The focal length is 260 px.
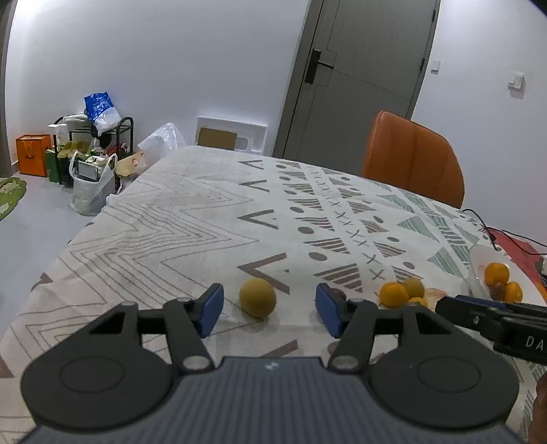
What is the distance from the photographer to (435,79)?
119.2cm

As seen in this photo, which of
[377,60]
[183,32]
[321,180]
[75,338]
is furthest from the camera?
[377,60]

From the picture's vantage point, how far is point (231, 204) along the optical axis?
11.57 inches

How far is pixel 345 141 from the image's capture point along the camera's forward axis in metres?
1.609

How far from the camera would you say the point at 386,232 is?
320 mm

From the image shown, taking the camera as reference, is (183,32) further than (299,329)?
Yes

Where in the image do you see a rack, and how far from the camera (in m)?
(92, 146), 1.342 m

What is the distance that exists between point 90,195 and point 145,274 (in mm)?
1445

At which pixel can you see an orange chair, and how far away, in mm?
(412, 158), 742 mm

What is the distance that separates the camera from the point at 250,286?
0.570 ft

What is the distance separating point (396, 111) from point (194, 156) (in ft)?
5.333

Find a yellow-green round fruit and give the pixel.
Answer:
(257, 297)

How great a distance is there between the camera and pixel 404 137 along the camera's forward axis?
70.0 cm

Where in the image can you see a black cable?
[483,223]

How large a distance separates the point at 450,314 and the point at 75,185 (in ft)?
5.697

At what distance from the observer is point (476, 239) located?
397mm

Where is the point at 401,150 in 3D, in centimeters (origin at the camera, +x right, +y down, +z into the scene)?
(41.4, -24.6, 70.5)

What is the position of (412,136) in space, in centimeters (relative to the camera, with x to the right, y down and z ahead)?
(47.3, -30.8, 71.9)

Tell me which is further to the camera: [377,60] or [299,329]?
[377,60]

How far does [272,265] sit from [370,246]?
0.419ft

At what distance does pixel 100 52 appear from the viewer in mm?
1126
